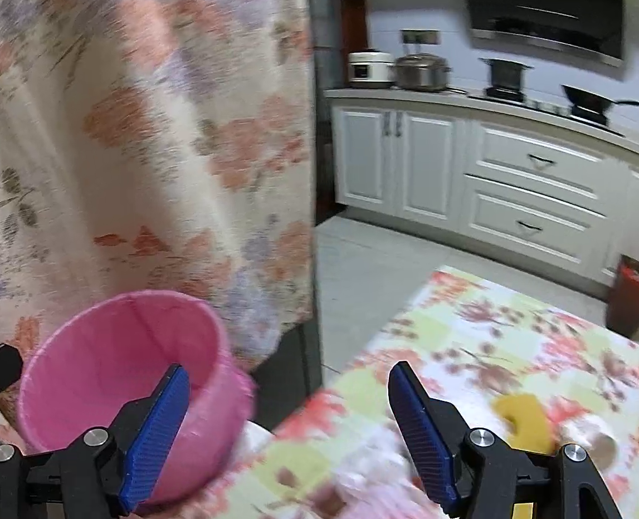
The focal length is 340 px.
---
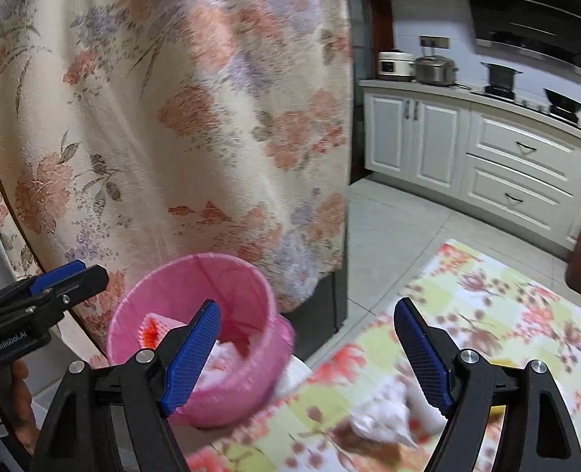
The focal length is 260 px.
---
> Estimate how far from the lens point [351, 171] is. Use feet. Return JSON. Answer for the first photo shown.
{"answer_ft": 6.3}
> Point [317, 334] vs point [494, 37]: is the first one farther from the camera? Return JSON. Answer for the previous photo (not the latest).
{"answer": false}
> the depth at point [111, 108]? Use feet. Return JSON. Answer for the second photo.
{"answer_ft": 0.8}
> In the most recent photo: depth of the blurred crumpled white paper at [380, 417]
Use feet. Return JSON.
{"answer_ft": 0.6}
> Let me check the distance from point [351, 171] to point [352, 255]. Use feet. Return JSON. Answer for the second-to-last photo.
{"answer_ft": 1.7}
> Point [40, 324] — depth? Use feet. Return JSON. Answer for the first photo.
{"answer_ft": 1.0}
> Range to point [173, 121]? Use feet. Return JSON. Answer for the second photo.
{"answer_ft": 1.0}
